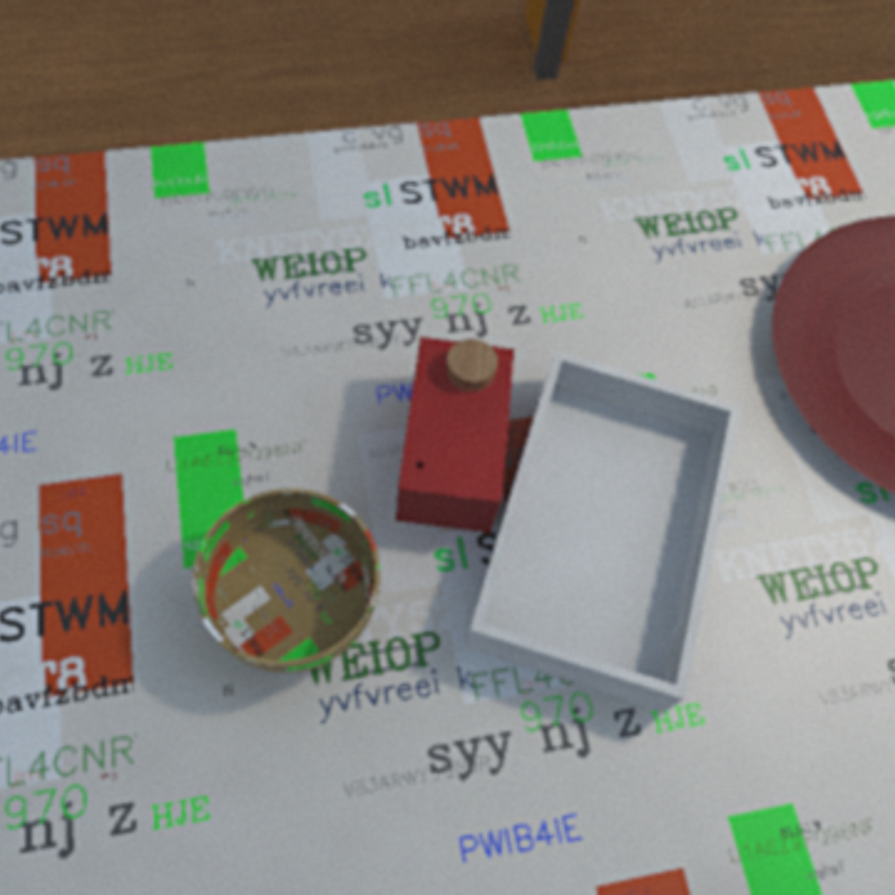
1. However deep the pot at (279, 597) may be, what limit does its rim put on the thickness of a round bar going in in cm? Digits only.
9.5
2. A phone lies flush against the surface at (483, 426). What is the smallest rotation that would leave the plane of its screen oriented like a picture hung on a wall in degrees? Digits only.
90
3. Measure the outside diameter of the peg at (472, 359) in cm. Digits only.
2.9
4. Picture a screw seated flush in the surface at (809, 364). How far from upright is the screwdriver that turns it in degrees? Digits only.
17
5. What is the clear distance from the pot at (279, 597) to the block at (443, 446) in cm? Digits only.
2.5
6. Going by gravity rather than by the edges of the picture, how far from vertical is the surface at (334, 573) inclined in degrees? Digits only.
90
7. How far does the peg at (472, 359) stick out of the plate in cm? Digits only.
1.2
